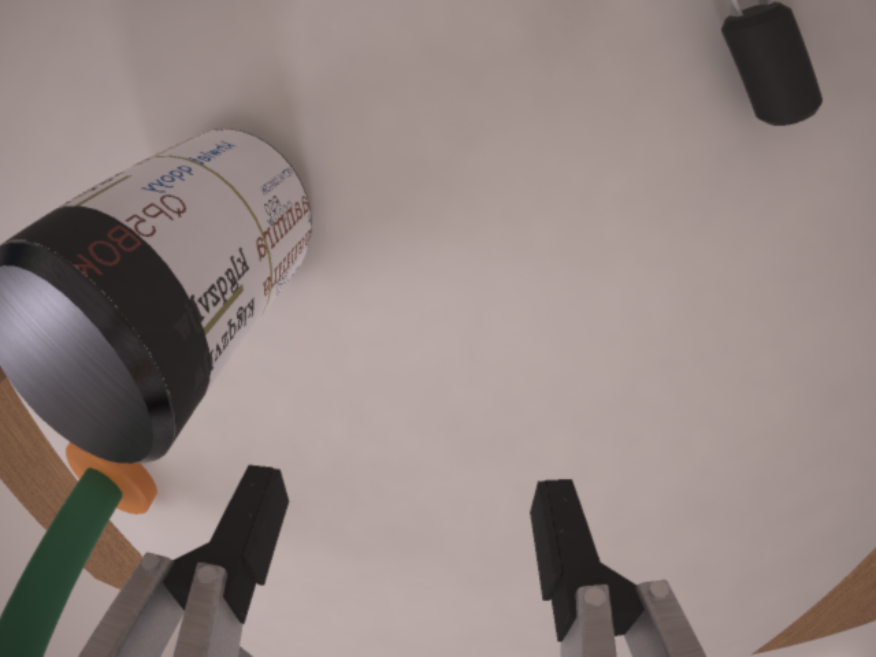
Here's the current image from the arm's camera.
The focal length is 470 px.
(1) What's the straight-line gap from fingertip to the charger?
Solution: 6.6in
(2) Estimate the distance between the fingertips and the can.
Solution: 3.3in
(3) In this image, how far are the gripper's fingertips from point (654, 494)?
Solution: 8.0in
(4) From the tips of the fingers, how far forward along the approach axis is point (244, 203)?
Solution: 2.1in
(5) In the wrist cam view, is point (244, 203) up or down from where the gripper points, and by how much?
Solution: up: 2.6in
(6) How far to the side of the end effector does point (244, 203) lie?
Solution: left: 2.1in
